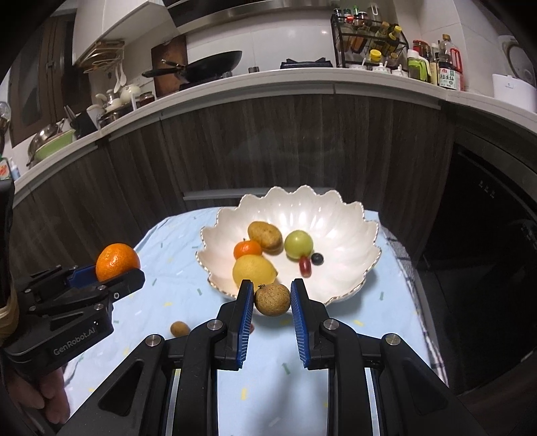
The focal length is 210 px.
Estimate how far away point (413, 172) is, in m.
0.547
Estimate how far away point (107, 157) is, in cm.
68.6
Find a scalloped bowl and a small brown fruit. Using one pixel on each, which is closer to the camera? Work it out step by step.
Scalloped bowl: at (356, 231), depth ≈ 32.8 cm
Small brown fruit: at (272, 298), depth ≈ 11.3 cm
Compare the depths: 11.3 < 32.8
Closer: small brown fruit
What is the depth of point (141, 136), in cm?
62.8
